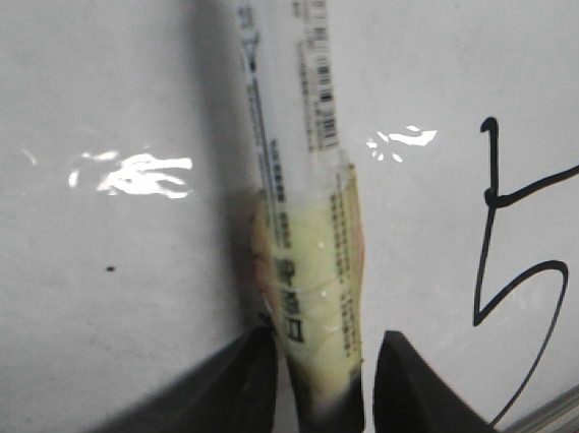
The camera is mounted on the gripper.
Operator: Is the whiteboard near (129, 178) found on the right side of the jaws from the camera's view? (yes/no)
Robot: no
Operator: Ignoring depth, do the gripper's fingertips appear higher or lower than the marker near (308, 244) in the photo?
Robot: lower
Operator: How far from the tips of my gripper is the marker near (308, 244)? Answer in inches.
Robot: 1.3 in
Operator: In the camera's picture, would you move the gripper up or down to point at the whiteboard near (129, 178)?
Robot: up
